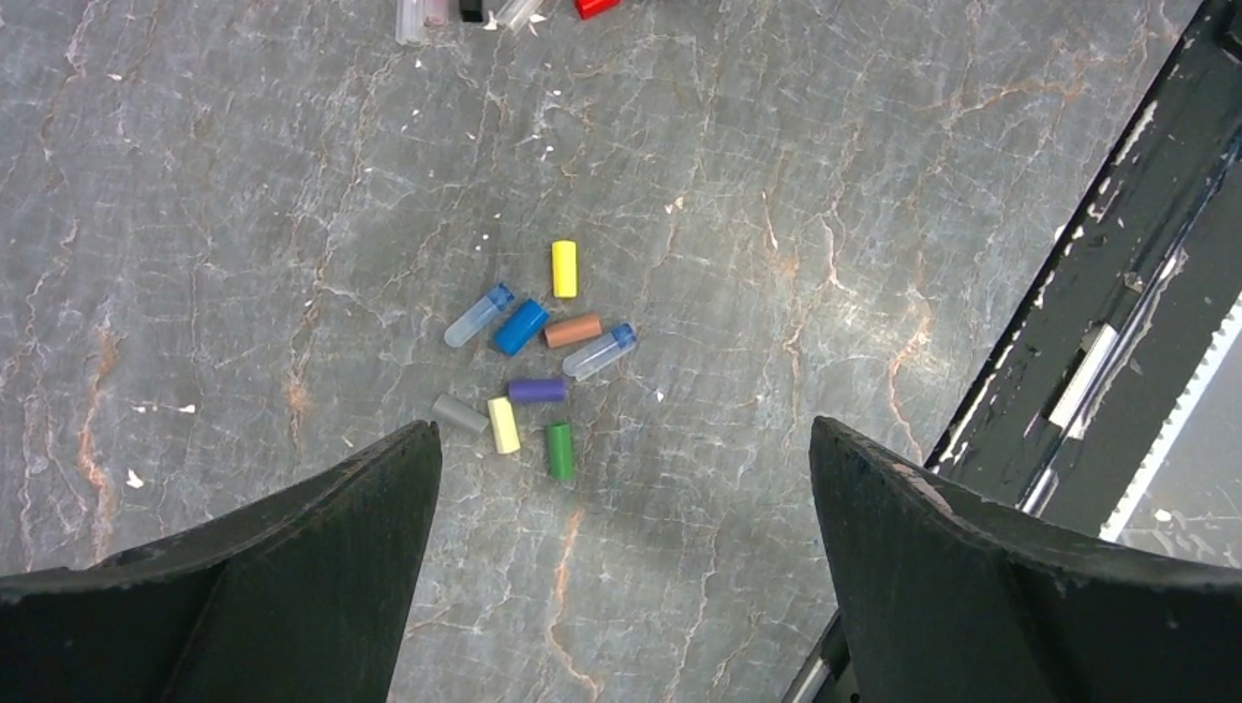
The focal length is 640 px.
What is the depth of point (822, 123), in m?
0.367
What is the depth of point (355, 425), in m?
0.348
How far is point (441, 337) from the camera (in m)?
0.351
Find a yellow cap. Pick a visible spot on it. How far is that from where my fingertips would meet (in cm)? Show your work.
Where the fingertips would meet: at (622, 432), depth ≈ 14.9 cm
Yellow cap: at (563, 248), depth ≈ 34.8 cm
Ahead = object depth - fingertip depth = 34.8 - 14.9 = 19.9 cm
Right of the fingertips ≈ -3.5 cm
Down from the fingertips ≈ -7.6 cm
Distance = √(ahead² + right² + down²) = √(19.9² + (-3.5)² + (-7.6)²) = 21.6 cm
